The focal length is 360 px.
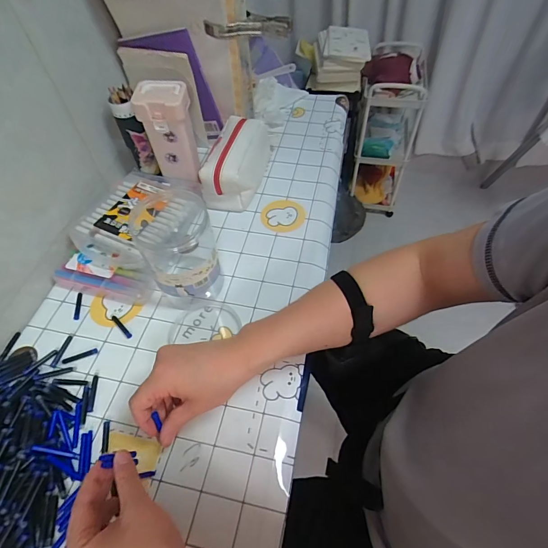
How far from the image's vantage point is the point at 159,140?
2.074 ft

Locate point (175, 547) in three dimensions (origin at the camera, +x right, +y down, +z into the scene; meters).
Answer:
(-0.083, 0.232, 0.305)

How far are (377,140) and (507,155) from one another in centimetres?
77.2

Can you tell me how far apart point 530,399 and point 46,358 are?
56.0 cm

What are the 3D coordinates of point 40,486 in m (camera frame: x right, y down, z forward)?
(-0.259, 0.235, 0.399)

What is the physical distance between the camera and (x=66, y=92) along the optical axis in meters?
0.562

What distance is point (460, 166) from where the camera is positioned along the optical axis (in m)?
1.841

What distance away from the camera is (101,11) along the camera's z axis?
0.599 metres

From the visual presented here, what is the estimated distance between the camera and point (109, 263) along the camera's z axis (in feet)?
1.832

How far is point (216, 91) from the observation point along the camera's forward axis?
0.685 meters

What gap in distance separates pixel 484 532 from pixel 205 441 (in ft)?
0.961

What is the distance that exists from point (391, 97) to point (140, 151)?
1048 millimetres

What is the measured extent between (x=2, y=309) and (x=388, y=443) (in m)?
0.553

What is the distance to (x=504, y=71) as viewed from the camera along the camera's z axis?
1609 millimetres

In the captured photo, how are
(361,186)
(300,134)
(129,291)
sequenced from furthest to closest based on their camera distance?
(361,186), (300,134), (129,291)

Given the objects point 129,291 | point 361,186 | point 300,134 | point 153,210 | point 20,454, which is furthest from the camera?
point 361,186

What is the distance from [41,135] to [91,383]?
367mm

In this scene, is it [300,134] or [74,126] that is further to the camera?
[300,134]

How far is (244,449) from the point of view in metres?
0.430

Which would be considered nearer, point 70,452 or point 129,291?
point 70,452

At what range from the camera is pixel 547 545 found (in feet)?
0.744

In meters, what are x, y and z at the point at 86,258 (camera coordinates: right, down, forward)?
(-0.297, -0.024, 0.570)
